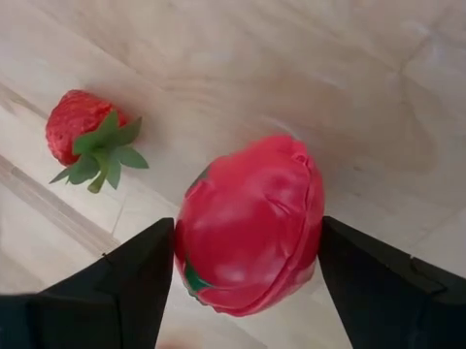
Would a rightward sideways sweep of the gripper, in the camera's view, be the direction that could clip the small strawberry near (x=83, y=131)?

no

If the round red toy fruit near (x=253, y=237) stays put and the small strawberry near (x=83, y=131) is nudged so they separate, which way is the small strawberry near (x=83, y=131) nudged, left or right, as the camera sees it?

left

